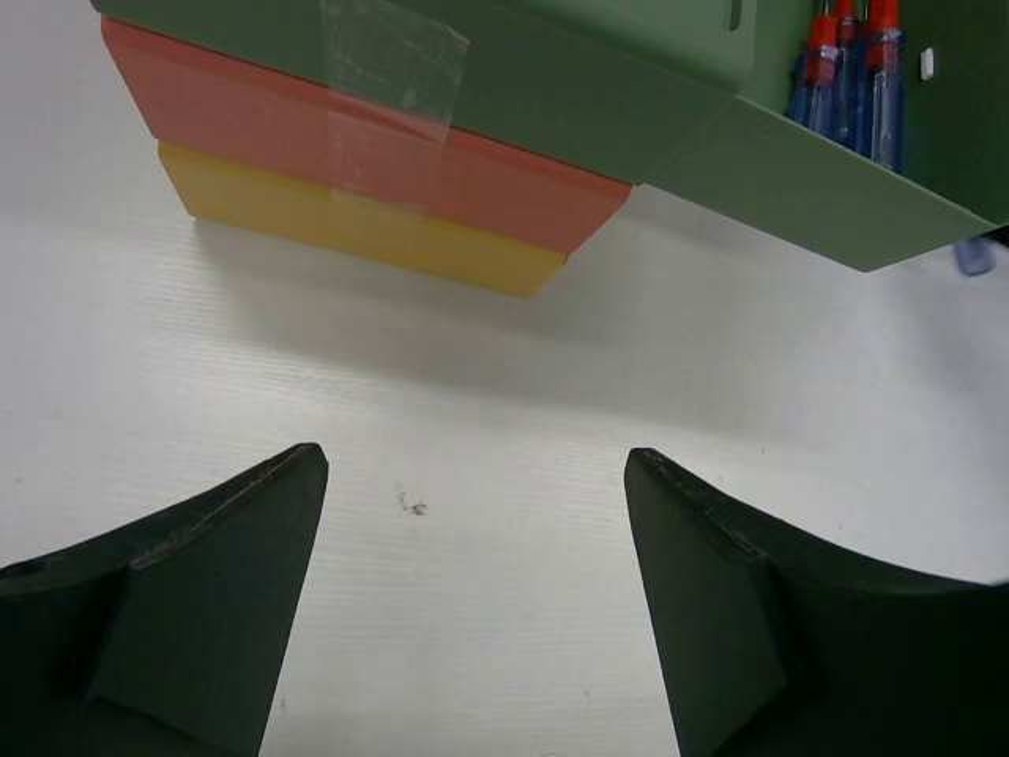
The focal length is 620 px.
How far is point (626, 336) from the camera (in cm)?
39.3
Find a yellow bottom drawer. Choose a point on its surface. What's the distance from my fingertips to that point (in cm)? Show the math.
Where the fingertips would meet: pixel (475, 459), depth ≈ 14.9 cm
Yellow bottom drawer: pixel (218, 190), depth ≈ 28.9 cm
Ahead = object depth - fingertip depth = 28.9 - 14.9 = 14.0 cm
Right of the fingertips ≈ -12.7 cm
Down from the fingertips ≈ -11.1 cm
Distance = √(ahead² + right² + down²) = √(14.0² + (-12.7)² + (-11.1)²) = 21.9 cm
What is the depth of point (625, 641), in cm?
35.6
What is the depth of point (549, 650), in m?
0.343
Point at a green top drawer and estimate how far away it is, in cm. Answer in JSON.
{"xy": [601, 85], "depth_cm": 18.9}
